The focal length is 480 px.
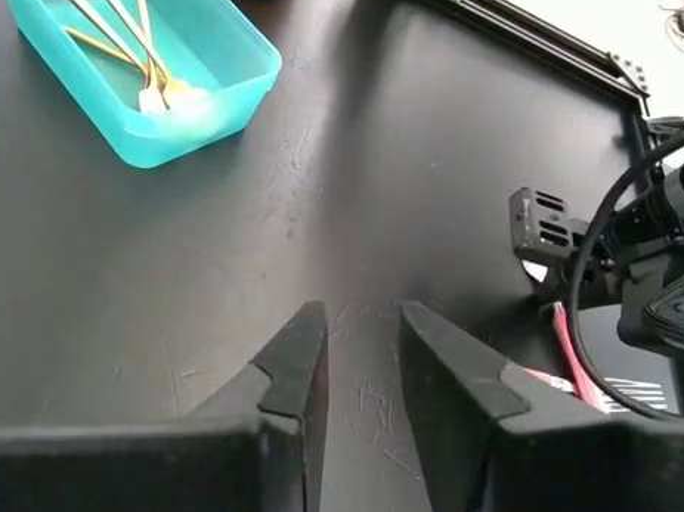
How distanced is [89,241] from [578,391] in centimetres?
38.2

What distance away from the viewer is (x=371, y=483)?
298mm

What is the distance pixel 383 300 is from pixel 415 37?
340mm

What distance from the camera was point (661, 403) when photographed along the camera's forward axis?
0.430 metres

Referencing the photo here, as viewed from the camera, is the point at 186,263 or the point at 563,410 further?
the point at 186,263

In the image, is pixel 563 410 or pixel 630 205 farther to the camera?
pixel 630 205

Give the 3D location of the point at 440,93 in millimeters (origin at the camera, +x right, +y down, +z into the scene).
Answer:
(104, -173, 516)

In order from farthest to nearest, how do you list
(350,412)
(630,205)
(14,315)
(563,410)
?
(630,205)
(350,412)
(14,315)
(563,410)

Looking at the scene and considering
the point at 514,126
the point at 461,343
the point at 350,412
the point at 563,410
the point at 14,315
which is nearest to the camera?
the point at 563,410

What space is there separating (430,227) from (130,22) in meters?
0.283

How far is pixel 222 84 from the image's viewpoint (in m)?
0.390

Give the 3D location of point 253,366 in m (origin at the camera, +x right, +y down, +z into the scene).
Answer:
(-0.014, 0.017, 0.075)

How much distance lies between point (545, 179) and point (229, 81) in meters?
0.338

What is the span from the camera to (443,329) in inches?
3.57

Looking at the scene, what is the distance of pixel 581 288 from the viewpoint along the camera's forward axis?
1.200ft

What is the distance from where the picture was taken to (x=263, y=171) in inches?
14.69

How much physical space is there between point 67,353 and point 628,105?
28.07 inches

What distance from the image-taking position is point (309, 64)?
0.455 metres

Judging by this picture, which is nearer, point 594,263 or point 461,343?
point 461,343

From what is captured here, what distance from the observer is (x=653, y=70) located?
707 millimetres

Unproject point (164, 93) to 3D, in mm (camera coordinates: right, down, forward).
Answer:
(-132, -121, 348)

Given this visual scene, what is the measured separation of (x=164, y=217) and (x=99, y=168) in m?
0.056

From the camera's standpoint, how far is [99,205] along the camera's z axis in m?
0.307
